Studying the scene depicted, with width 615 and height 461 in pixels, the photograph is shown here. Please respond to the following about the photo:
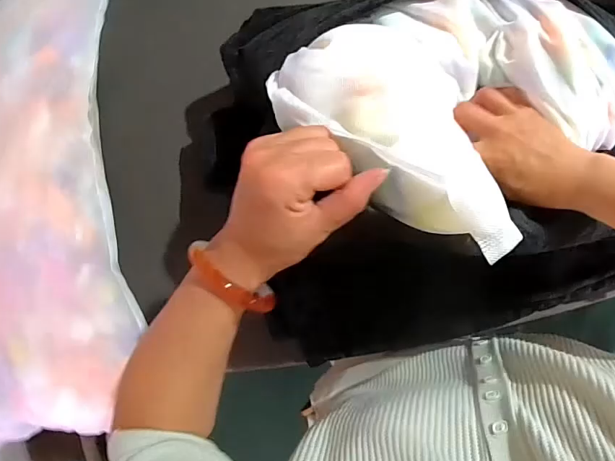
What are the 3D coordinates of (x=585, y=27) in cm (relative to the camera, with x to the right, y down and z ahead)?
(24.5, -18.7, 31.6)

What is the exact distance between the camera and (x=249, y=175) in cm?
24.5

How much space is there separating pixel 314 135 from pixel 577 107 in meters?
0.236

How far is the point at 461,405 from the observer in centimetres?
28.8

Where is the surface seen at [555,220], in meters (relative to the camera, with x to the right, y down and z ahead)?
(0.261, -0.008, 0.420)

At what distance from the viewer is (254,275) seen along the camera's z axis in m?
0.281

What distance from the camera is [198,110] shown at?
51.7 cm

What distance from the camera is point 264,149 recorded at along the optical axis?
25.2cm

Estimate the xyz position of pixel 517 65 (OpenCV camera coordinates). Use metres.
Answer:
(0.175, -0.142, 0.331)

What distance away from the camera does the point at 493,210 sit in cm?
24.2

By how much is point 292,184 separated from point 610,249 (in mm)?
413

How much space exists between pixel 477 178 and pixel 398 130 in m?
0.058

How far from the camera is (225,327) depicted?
0.303m

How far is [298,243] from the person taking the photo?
26.1 cm

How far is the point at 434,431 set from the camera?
10.56 inches
